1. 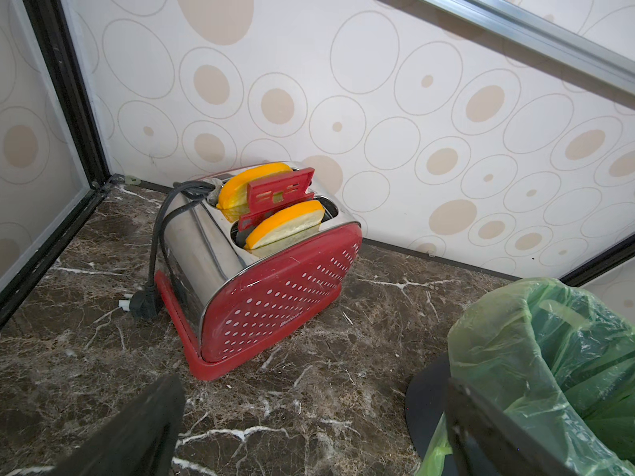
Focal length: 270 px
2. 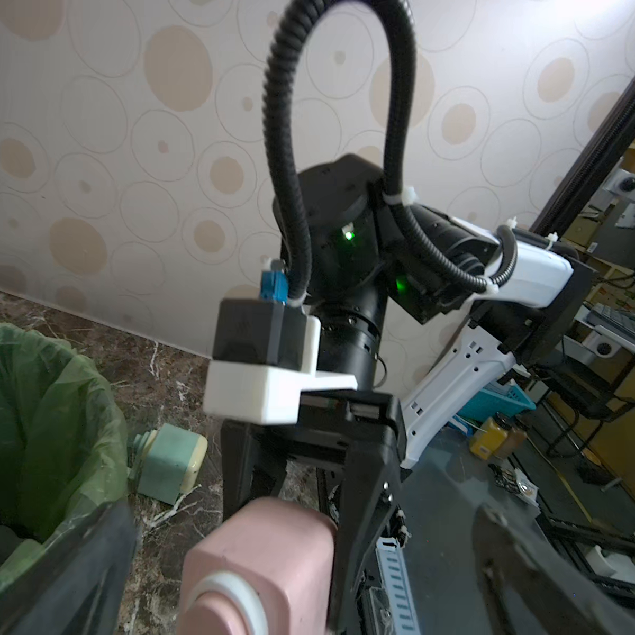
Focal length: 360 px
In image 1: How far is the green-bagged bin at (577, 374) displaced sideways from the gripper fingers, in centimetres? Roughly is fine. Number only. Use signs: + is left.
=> -34
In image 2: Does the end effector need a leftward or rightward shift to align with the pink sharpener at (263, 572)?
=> left
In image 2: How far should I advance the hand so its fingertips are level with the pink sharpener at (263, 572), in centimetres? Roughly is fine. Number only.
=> 2
